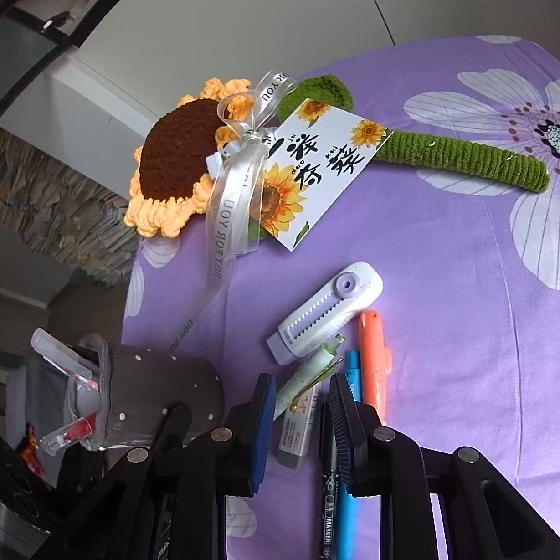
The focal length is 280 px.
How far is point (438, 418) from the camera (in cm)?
12.9
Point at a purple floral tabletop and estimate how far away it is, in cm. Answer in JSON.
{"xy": [511, 362], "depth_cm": 11.8}
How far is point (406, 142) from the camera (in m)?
0.152
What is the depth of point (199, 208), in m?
0.238
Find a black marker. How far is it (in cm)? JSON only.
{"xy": [327, 498], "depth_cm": 13.5}
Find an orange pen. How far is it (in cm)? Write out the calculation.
Location: (375, 357)
Edge pixels: (360, 365), (392, 363)
Span in the image = sqrt((392 - 360)^2 + (365 - 363)^2) = 32 px
True span ≈ 1.7 cm
Depth = focal length * true span / span in the image = 280 * 1.7 / 32 = 14.9 cm
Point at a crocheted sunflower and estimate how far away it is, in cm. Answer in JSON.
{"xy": [179, 156], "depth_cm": 21.8}
